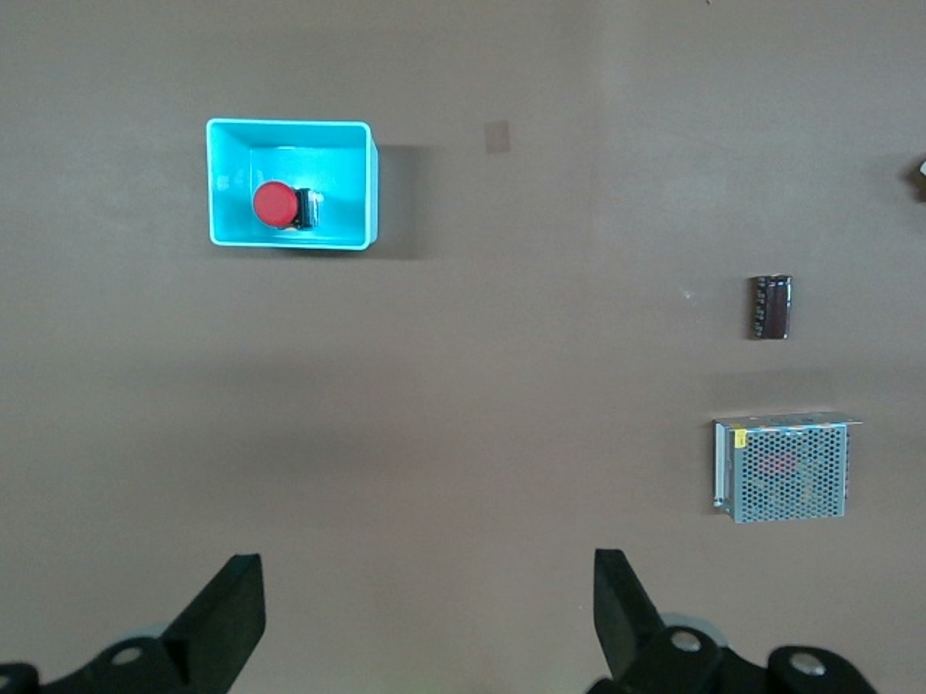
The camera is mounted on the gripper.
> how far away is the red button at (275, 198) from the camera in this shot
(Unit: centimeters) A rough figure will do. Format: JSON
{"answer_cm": 48}
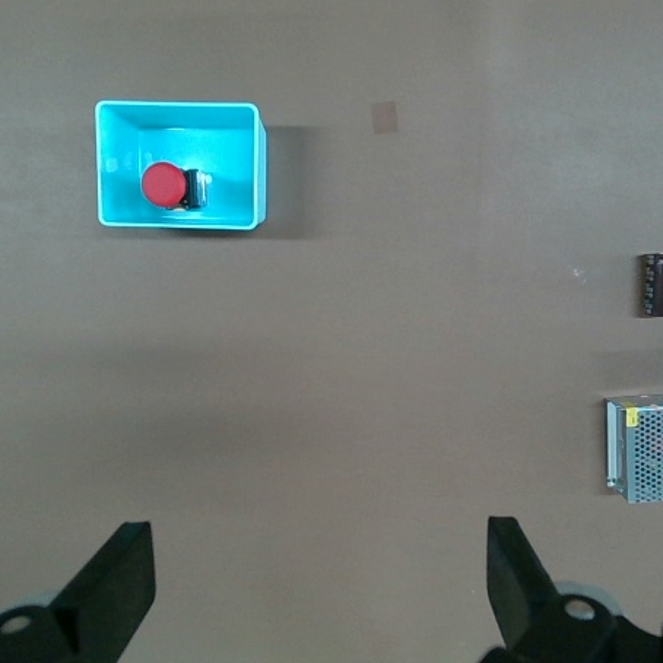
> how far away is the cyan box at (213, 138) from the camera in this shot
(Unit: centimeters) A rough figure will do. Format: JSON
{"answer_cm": 56}
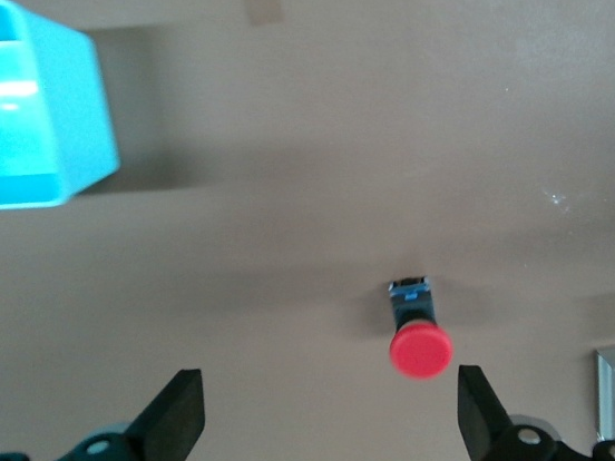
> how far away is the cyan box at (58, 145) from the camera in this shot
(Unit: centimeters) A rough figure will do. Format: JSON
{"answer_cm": 24}
